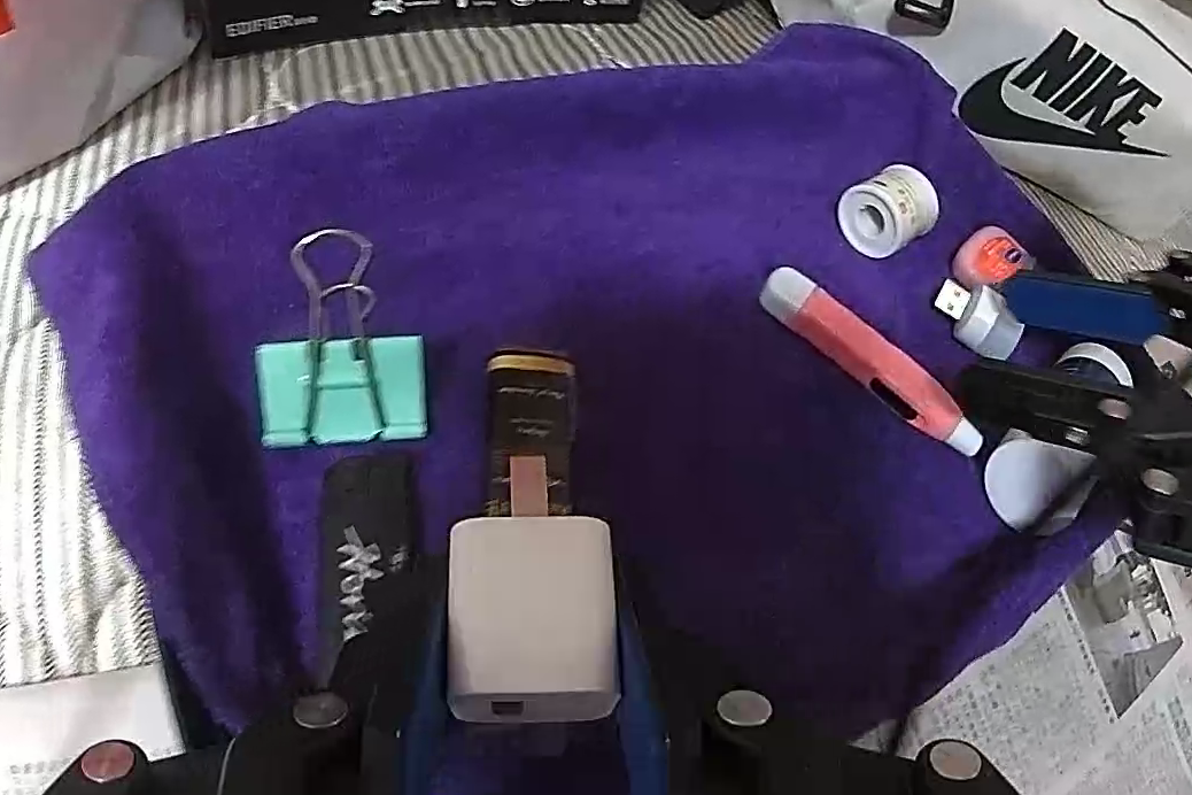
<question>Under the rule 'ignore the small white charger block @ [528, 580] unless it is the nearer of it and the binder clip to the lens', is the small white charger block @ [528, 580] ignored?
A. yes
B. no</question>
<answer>B.</answer>
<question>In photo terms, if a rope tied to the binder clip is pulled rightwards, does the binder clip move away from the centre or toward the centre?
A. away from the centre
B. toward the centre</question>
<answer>B.</answer>
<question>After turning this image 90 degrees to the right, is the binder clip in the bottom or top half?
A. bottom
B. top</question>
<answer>B.</answer>
